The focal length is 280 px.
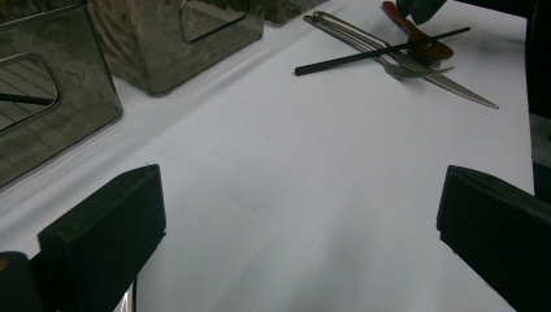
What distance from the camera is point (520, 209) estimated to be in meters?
0.062

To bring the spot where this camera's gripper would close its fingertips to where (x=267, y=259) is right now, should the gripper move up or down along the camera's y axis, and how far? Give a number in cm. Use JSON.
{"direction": "down", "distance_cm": 4.4}

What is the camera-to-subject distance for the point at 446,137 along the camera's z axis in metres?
0.221

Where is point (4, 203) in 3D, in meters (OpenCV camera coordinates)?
(-0.141, 0.025, 0.146)

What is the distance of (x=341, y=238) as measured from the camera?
153 millimetres

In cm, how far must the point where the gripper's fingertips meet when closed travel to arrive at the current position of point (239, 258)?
5.8

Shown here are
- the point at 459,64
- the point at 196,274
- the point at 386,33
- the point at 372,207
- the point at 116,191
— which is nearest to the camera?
the point at 116,191

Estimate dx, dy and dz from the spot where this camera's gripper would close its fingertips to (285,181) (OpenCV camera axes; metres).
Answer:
(-0.004, 0.008, 0.062)

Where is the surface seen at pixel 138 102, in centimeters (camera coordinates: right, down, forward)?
(-10.3, -4.1, 21.2)

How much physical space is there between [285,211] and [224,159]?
53 mm

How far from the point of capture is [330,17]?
0.347 meters

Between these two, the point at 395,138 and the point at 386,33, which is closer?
the point at 395,138

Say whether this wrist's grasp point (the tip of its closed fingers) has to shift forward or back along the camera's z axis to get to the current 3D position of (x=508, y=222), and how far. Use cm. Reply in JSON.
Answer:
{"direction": "back", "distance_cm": 4.9}

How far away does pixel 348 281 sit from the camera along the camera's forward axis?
0.451 ft

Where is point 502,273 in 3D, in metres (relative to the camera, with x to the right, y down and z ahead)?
(0.055, 0.029, 0.068)

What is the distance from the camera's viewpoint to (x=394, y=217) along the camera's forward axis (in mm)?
165

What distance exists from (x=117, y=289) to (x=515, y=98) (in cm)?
34.9

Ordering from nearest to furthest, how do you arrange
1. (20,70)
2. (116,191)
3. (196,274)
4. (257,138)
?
(116,191), (196,274), (257,138), (20,70)

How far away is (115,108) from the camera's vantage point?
19.1 cm

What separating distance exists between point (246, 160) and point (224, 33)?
129 millimetres

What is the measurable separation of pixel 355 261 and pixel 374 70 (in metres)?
0.202

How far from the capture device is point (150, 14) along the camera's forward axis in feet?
0.586

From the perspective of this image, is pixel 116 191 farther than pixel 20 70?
No

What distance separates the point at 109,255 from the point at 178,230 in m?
0.089

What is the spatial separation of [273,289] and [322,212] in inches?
2.04

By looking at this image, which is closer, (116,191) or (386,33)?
(116,191)

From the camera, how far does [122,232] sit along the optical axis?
0.212 ft
